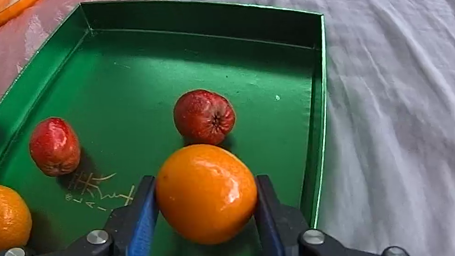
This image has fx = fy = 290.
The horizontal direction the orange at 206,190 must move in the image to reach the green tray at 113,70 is left.
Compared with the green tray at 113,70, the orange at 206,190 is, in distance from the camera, closer.
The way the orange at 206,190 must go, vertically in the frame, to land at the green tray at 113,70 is up.
